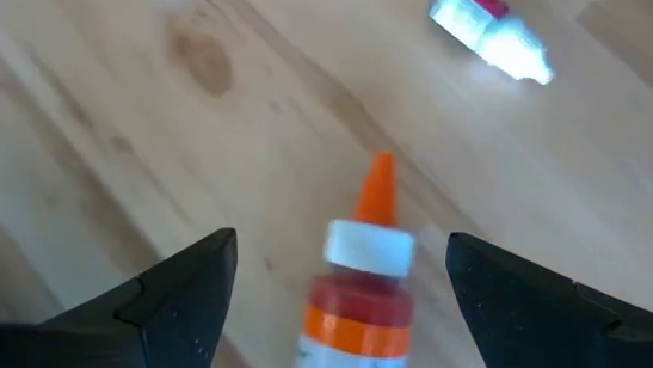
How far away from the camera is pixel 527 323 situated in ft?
0.251

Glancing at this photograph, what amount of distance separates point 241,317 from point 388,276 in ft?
0.202

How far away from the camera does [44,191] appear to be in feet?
0.506

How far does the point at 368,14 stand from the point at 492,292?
116 millimetres

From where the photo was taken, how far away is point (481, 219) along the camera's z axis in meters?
0.144

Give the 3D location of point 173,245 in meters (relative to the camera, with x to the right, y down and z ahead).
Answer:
(-0.060, 0.024, 0.149)

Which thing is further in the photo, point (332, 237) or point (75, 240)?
point (75, 240)

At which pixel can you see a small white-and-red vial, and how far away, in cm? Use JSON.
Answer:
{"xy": [490, 31], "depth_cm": 13.6}

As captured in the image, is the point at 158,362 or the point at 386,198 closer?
the point at 158,362

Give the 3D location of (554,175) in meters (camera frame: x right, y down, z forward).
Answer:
(0.084, -0.003, 0.144)

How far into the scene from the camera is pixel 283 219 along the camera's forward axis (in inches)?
5.81

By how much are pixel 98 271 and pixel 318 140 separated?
0.332 feet

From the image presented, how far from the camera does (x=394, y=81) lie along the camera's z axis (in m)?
0.151

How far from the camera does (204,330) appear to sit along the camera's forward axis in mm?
82

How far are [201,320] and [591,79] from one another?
0.158m

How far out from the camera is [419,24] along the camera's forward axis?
15.3 centimetres

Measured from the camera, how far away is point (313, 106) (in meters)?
0.152

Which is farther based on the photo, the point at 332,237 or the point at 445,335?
the point at 445,335
